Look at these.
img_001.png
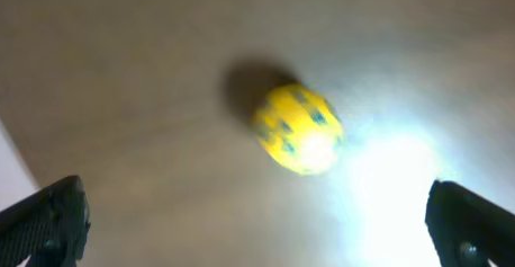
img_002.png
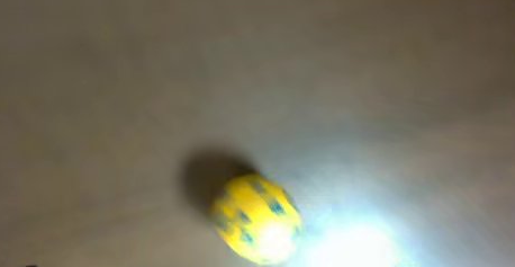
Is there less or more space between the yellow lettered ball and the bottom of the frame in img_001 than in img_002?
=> more
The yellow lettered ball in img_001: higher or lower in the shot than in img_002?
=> higher
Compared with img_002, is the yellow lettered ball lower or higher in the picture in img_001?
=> higher
